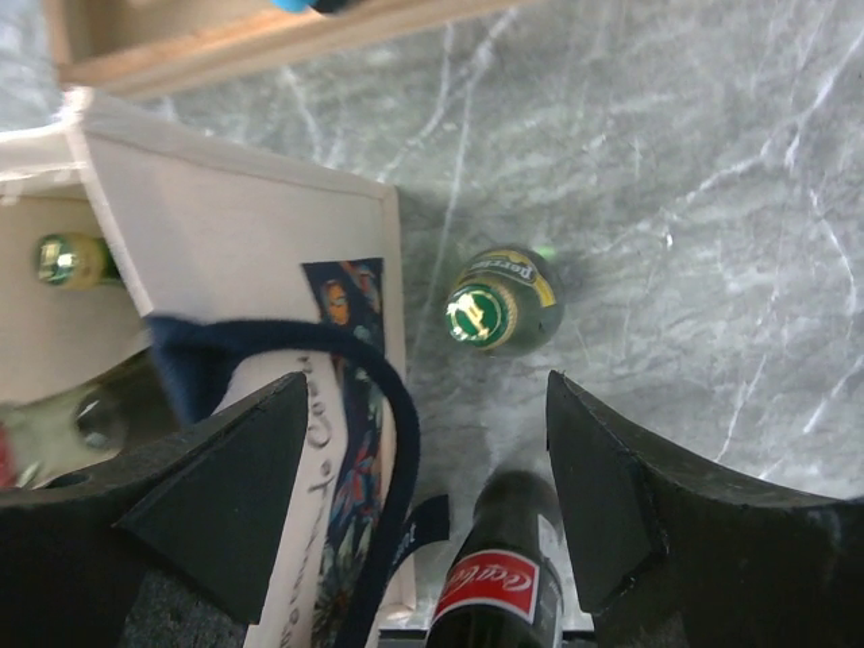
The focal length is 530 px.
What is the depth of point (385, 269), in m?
0.38
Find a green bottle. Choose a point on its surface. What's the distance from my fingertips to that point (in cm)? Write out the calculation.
Where the fingertips would meet: at (423, 387), depth ≈ 14.9 cm
Green bottle: at (73, 262), depth ≈ 24.8 cm
Forward = object depth − fingertip depth = 24.8 − 14.9 = 9.9 cm
Right of the fingertips ≈ -16.9 cm
Down from the fingertips ≈ -4.6 cm
Straight-line distance = √(forward² + right² + down²) = √(9.9² + (-16.9)² + (-4.6)²) = 20.1 cm
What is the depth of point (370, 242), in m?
0.36
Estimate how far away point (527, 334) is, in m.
0.26
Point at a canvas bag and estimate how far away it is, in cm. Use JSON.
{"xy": [230, 235], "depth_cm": 20.4}
